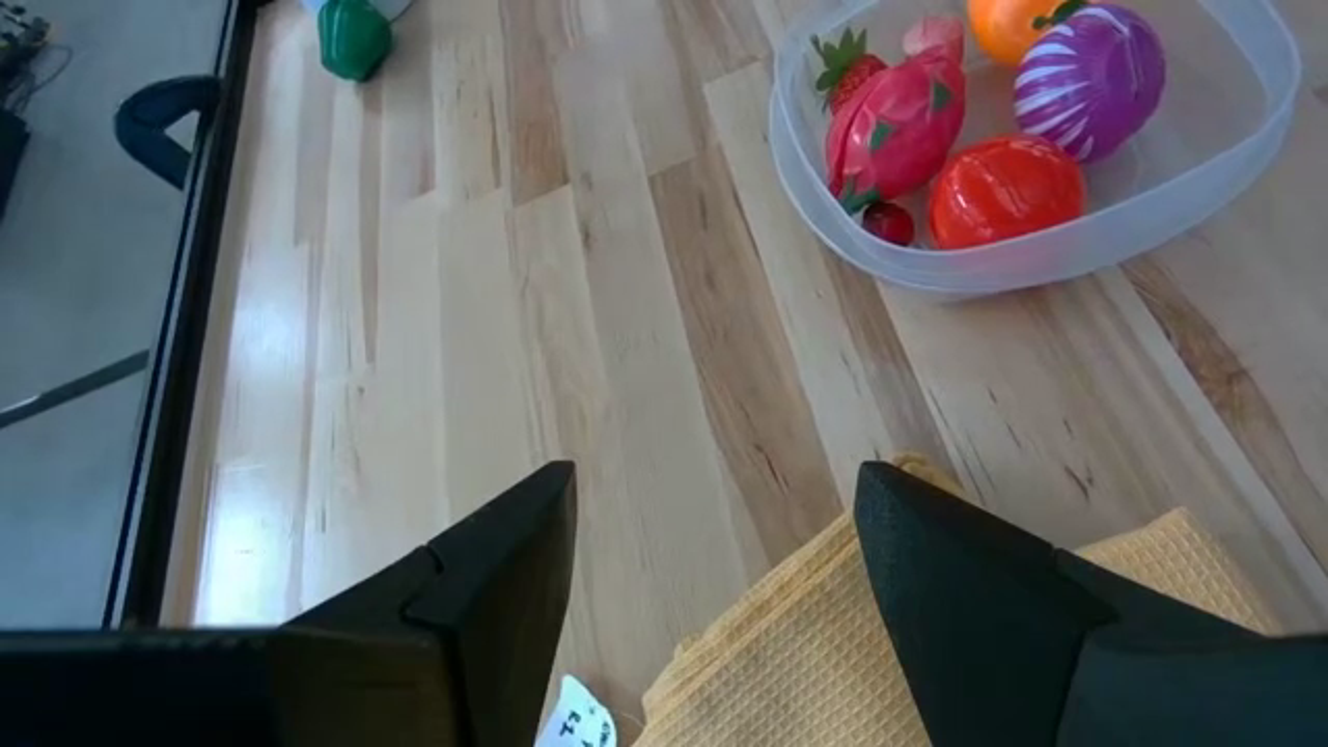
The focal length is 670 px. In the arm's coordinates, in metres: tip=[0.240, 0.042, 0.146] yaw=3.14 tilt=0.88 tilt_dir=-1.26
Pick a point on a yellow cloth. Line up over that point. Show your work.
Yellow cloth: at (785, 677)
Spot straight below the gripper: (840, 605)
Error right in the picture ≈ -0.021 m
Error up in the picture ≈ -0.020 m
Picture right, in the arm's axes = (cos(yaw), sin(yaw)) = (cos(3.14), sin(3.14)) = (-1.000, 0.002)
Picture up, in the arm's axes = (-sin(yaw), cos(yaw)) = (-0.002, -1.000)
Move = error right × picture right + error up × picture up = -0.021 × (-1.000, 0.002) + (-0.020) × (-0.002, -1.000) = (0.021, 0.020) m
Goal = tip + move = (0.240, 0.042) + (0.021, 0.020) = (0.261, 0.062) m
Length of the move = √(0.021² + 0.020²) = 0.029 m
Lined up before the move (within 0.02 m)? 0.029 ≥ 0.02, so no
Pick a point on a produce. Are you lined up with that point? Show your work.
Produce: at (1090, 81)
Spot straight below the gripper: (840, 605)
Error right in the picture ≈ 0.114 m
Error up in the picture ≈ 0.176 m
Picture right, in the arm's axes = (cos(yaw), sin(yaw)) = (cos(3.14), sin(3.14)) = (-1.000, 0.002)
Picture up, in the arm's axes = (-sin(yaw), cos(yaw)) = (-0.002, -1.000)
Move = error right × picture right + error up × picture up = 0.114 × (-1.000, 0.002) + 0.176 × (-0.002, -1.000) = (-0.114, -0.176) m
Goal = tip + move = (0.240, 0.042) + (-0.114, -0.176) = (0.126, -0.134) m
Length of the move = √((-0.114)² + (-0.176)²) = 0.210 m
Lined up (within 0.02 m)? 0.210 ≥ 0.02, so no
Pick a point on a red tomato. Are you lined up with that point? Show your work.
Red tomato: at (1011, 189)
Spot straight below the gripper: (840, 605)
Error right in the picture ≈ 0.081 m
Error up in the picture ≈ 0.145 m
Picture right, in the arm's axes = (cos(yaw), sin(yaw)) = (cos(3.14), sin(3.14)) = (-1.000, 0.002)
Picture up, in the arm's axes = (-sin(yaw), cos(yaw)) = (-0.002, -1.000)
Move = error right × picture right + error up × picture up = 0.081 × (-1.000, 0.002) + 0.145 × (-0.002, -1.000) = (-0.081, -0.145) m
Goal = tip + move = (0.240, 0.042) + (-0.081, -0.145) = (0.159, -0.103) m
Length of the move = √((-0.081)² + (-0.145)²) = 0.166 m
Lined up (within 0.02 m)? 0.166 ≥ 0.02, so no
